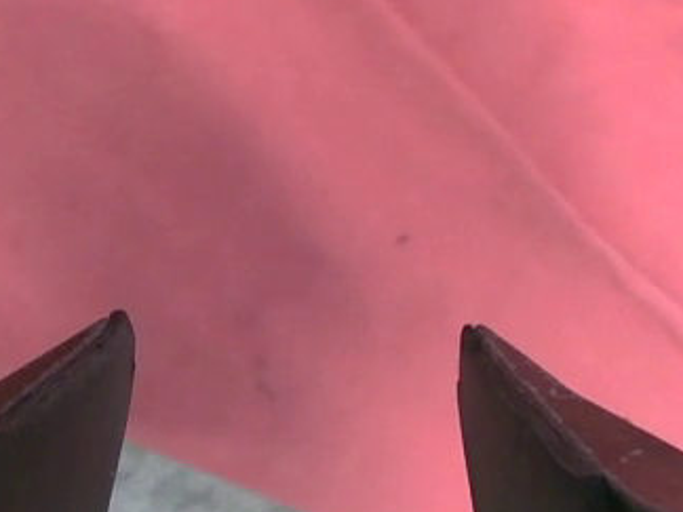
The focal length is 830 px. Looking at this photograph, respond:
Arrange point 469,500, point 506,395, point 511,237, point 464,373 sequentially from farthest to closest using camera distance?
point 469,500 → point 511,237 → point 464,373 → point 506,395

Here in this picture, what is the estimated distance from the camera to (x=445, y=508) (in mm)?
280

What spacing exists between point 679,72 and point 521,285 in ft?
0.258

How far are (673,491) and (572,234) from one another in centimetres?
18.0

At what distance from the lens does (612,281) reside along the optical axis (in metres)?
0.264

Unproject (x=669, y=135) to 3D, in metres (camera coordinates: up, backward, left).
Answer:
(0.037, -0.253, -0.100)

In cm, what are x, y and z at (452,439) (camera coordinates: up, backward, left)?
(-5.9, -26.6, -3.5)

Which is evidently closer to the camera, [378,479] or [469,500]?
[378,479]

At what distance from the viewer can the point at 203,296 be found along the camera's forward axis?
8.30 inches

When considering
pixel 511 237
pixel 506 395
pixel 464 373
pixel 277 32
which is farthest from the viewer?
pixel 511 237

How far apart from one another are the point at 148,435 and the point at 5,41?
0.353 ft

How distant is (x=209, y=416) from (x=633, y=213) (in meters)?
0.143

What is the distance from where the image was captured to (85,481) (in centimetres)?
12.1

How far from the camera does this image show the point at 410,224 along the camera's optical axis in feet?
0.746

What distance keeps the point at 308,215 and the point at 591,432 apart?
0.128m

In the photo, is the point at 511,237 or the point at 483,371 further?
the point at 511,237

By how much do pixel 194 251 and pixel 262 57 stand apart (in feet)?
0.165

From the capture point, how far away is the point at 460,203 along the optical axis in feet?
0.759

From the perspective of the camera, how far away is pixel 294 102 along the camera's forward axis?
200mm

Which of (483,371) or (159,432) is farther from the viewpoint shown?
(159,432)

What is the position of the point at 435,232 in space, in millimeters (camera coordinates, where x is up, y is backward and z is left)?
(6, -232, -26)

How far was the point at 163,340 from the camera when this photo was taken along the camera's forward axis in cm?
21.1

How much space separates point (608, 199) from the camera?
0.252m
